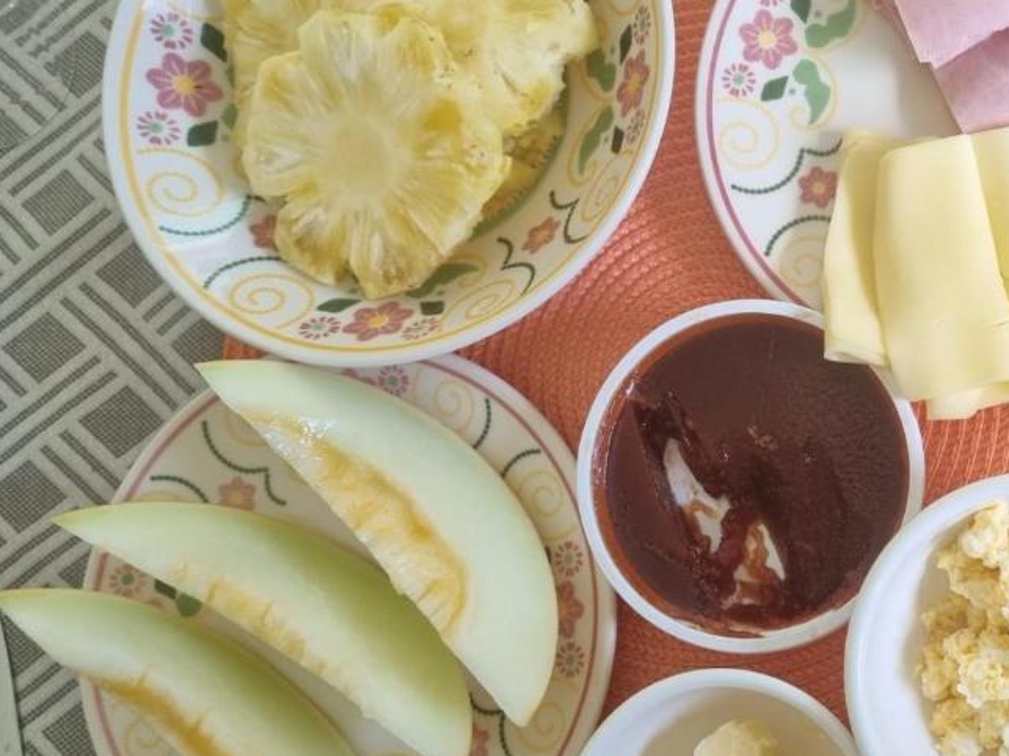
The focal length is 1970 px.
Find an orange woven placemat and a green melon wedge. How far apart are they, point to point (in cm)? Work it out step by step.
Orange woven placemat: at (699, 262), depth ~ 69.1 cm
Green melon wedge: at (302, 609), depth ~ 66.0 cm
Gap in the image plane ~ 17.7 cm
Depth gap = 69.1 - 66.0 = 3.1 cm
Distance = sqrt(gap in the image plane**2 + depth gap**2) = sqrt(17.7**2 + 3.1**2) = 18.0 cm
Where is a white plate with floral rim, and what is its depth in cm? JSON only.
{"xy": [874, 77], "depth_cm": 68.9}
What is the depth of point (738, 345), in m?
0.67
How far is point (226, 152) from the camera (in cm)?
67.4
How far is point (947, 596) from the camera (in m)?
0.65
